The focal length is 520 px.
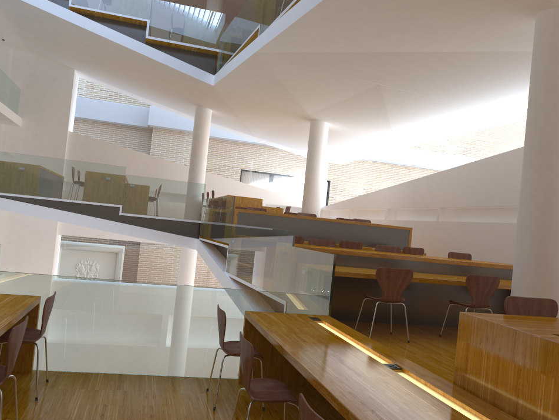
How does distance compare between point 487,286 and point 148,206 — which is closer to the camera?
point 487,286

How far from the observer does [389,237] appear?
9.08 m

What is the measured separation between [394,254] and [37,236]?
11040 millimetres

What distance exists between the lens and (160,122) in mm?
15187

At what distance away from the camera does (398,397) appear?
7.90 feet

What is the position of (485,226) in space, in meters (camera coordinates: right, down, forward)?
(3.35, 0.26, 8.39)

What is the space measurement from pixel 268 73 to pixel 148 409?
6488mm

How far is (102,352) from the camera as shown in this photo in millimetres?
4285

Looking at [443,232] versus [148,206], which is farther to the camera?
[148,206]

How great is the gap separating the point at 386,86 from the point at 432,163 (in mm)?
2742

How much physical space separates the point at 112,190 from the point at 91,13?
3.54 metres

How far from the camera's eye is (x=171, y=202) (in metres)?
10.6

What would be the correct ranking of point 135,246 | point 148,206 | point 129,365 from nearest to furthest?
point 129,365
point 148,206
point 135,246

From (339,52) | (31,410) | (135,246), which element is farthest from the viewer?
(135,246)

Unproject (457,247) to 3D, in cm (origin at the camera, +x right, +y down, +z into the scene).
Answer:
(312, 65, 909)

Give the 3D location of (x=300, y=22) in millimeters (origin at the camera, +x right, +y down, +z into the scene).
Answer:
(250, -2232, 6237)

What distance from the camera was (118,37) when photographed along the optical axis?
1042 centimetres

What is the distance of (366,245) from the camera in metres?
8.97

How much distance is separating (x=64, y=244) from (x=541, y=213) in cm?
1289

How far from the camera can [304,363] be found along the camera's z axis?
9.43ft

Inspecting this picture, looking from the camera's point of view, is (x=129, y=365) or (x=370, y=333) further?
(x=370, y=333)

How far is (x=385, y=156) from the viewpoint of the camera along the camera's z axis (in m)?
12.6

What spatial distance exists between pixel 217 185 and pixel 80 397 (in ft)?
38.9
